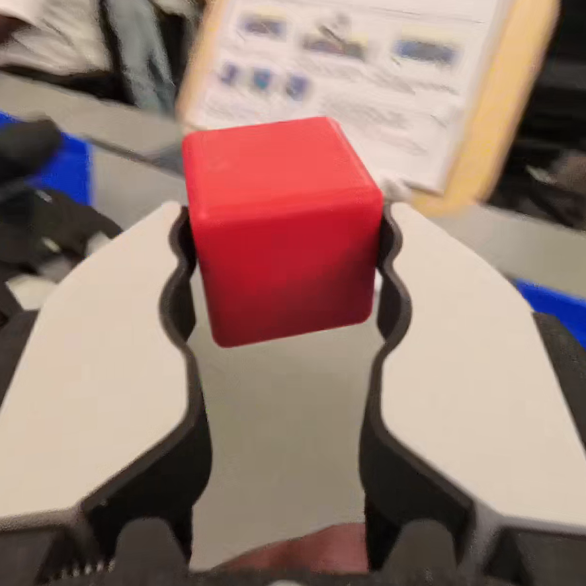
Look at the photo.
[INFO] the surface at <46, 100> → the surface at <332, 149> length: 113.3 centimetres.
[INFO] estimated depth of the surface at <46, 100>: 106.6 centimetres.
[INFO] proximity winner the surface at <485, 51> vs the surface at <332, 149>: The surface at <332, 149>.
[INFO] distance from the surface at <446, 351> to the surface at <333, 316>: 5.2 centimetres.
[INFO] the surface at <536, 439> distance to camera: 7.2 centimetres.
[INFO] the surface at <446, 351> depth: 8.5 centimetres.
